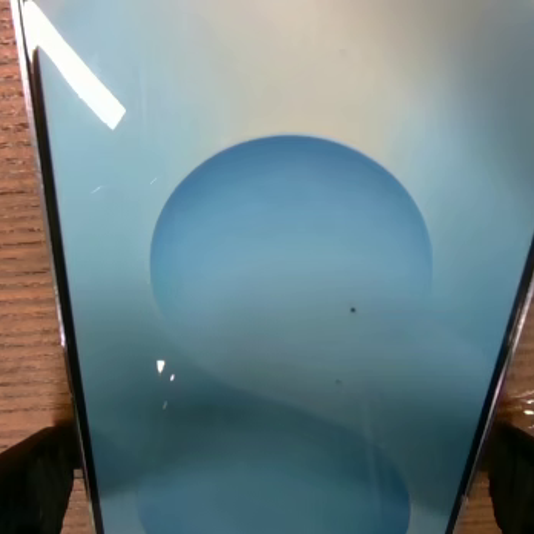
Input: How do I reposition the tool tip sideways and up or down so it's aimed at the phone at pixel (304, 151) in inches? No need to be exact. Use a full sentence.
Output: Lining up the fingers on the phone at pixel (304, 151) means moving them 0 inches right and 2 inches up.
